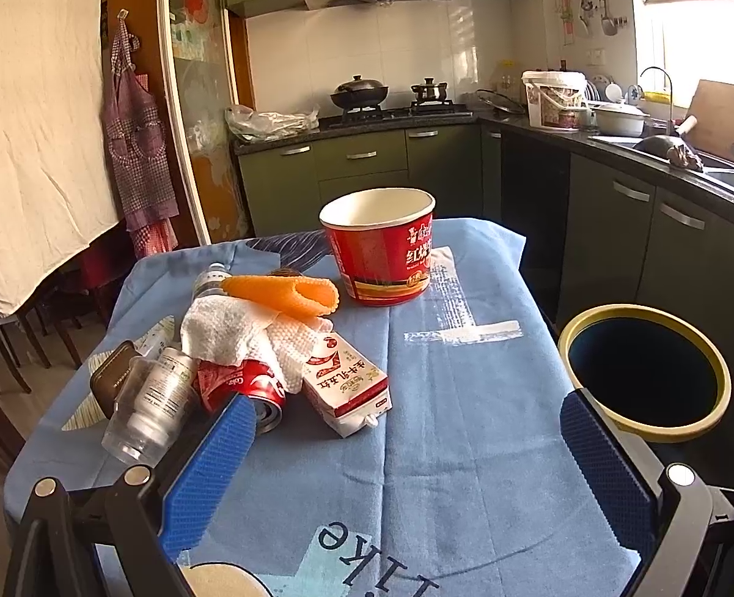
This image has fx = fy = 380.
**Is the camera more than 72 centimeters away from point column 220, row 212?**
Yes

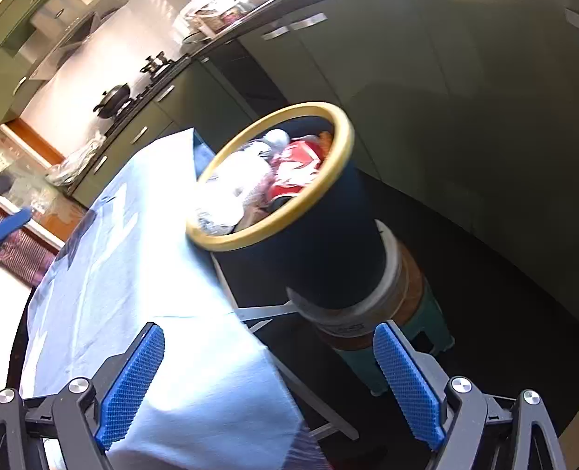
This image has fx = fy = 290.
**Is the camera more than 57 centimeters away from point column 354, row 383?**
Yes

